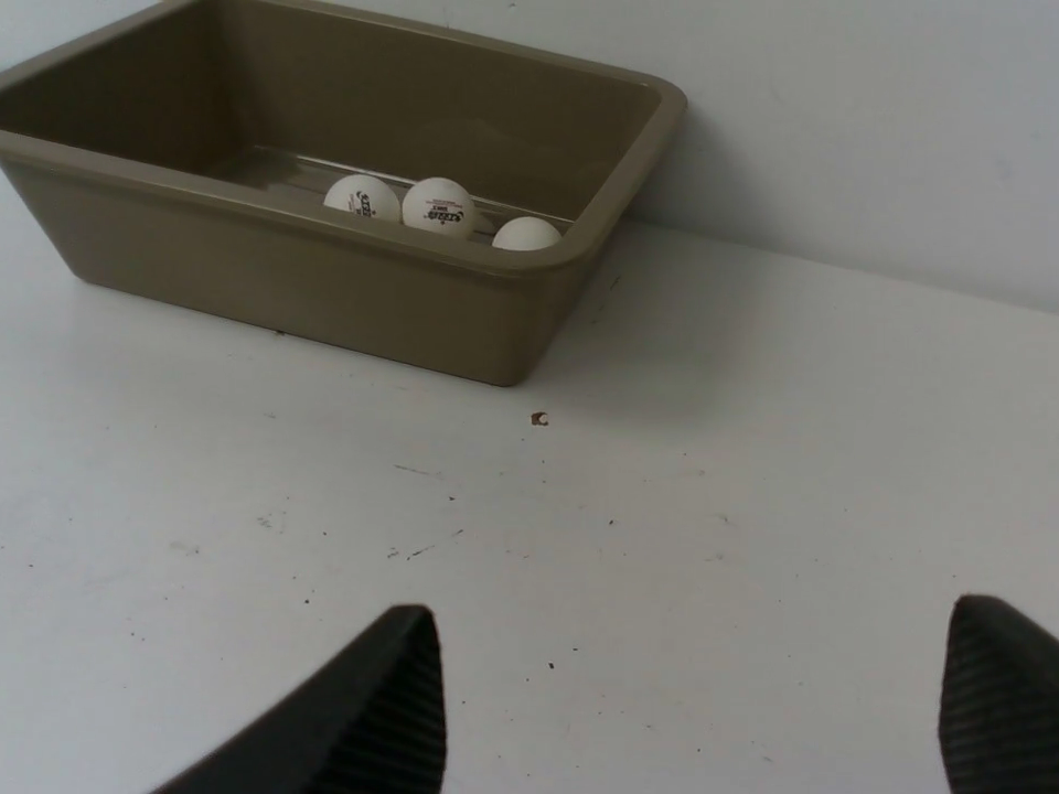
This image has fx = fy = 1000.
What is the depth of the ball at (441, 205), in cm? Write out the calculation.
True size ≈ 3.8 cm
Edge pixels: (405, 197), (476, 214)
Size in the image = √((476 - 405)² + (214 - 197)²) = 73 px
Depth = focal length · true size / size in the image = 1000 · 3.8 / 73 = 52.1 cm
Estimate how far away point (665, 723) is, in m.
0.35
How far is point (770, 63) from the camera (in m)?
0.56
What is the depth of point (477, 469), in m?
0.44
